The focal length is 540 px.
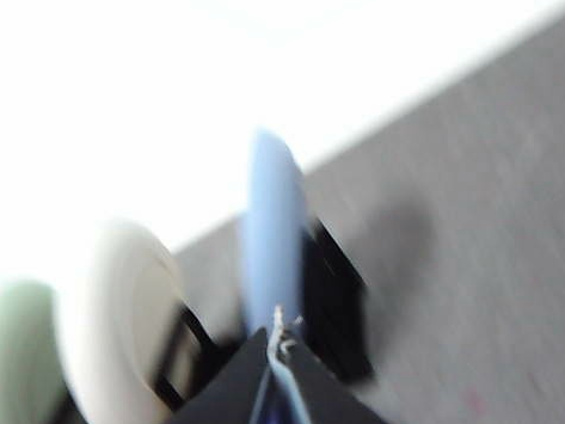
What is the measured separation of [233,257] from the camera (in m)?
0.74

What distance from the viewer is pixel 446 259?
457mm

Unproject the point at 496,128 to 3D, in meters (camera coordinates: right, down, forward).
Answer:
(0.229, -0.089, 0.586)

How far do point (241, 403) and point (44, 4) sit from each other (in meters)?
0.73

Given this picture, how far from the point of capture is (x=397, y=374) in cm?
38.7

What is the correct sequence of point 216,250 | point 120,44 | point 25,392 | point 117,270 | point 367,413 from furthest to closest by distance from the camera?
point 216,250 > point 120,44 > point 25,392 > point 117,270 > point 367,413

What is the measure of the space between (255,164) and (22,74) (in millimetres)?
531

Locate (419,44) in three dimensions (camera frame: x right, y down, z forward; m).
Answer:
(0.181, -0.220, 0.725)

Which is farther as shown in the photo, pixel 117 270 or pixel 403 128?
pixel 403 128

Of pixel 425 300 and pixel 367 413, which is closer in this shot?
pixel 367 413

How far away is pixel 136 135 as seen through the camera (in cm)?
79.1

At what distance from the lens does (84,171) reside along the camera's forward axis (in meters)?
0.82

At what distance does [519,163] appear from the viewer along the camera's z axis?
510 millimetres

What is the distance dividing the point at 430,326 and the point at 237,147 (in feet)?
1.56

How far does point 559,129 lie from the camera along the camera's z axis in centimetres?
51.1

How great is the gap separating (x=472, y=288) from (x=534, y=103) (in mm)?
270

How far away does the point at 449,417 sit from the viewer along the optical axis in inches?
13.03
